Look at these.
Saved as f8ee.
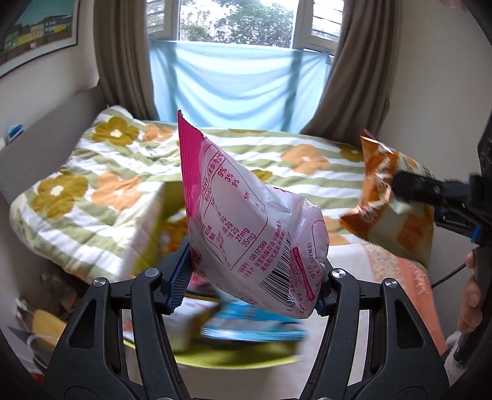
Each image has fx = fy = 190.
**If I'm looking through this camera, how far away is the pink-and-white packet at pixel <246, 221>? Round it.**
8 centimeters.

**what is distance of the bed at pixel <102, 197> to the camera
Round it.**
63 centimeters.

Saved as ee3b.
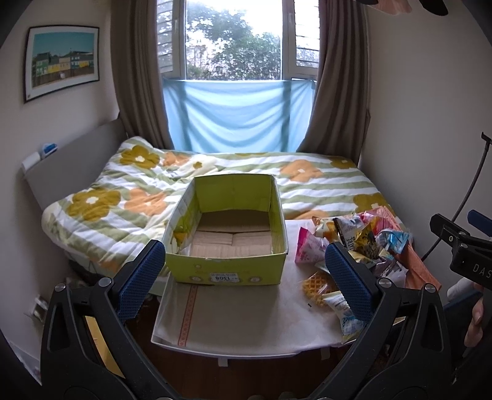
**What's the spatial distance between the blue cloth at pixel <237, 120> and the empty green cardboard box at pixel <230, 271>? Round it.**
136 centimeters.

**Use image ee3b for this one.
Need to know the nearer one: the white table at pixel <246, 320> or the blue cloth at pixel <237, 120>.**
The white table.

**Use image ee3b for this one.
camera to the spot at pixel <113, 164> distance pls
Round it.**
102 centimeters.

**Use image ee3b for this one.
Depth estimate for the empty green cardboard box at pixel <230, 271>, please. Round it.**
33 centimeters.

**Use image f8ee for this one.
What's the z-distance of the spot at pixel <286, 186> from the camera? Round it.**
83 centimeters.

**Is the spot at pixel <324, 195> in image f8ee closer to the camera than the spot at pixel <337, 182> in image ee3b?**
Yes.

